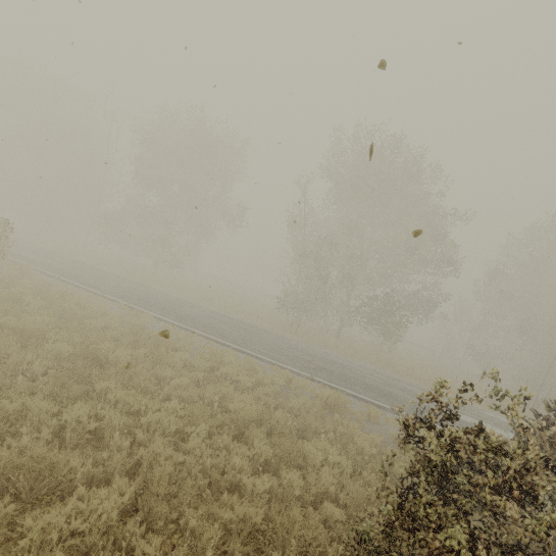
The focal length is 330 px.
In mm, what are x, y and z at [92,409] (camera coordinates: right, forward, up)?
(-3429, 5957, -2445)

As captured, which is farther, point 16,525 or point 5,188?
point 5,188

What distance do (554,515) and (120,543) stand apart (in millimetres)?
4493

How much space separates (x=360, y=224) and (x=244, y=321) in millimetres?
13001

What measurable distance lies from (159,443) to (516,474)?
476cm

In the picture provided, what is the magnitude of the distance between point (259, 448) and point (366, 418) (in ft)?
17.2

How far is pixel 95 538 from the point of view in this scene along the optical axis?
3.69m

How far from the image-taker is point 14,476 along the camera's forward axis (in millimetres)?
3915

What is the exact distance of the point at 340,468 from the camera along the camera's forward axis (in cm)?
706

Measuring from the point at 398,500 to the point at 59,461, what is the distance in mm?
4235

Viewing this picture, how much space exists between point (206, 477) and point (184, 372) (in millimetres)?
3888

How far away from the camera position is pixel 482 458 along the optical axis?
3.40m

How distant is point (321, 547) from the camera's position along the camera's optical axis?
4.64 meters

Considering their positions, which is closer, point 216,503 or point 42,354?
point 216,503

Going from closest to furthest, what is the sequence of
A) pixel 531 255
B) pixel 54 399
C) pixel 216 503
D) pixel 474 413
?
pixel 216 503
pixel 54 399
pixel 474 413
pixel 531 255

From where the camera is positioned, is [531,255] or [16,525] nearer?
[16,525]

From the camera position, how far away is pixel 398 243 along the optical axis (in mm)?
25027

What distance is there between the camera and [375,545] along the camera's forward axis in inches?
152

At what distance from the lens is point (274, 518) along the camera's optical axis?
4.50 metres

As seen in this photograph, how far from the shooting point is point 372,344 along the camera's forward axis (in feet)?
96.1

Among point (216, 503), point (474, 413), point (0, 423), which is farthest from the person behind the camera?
point (474, 413)
